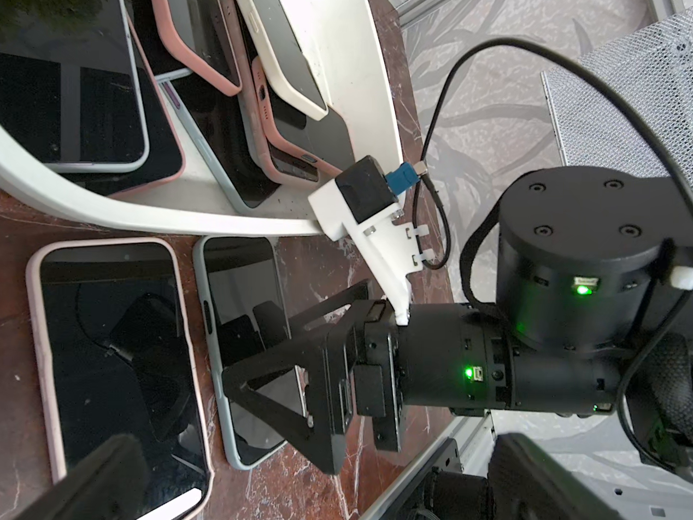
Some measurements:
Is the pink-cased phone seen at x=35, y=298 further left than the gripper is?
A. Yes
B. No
A
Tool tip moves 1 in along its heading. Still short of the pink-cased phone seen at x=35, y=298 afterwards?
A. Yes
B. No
A
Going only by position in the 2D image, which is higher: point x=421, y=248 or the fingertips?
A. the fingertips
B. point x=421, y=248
B
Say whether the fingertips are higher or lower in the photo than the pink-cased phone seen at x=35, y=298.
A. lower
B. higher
A
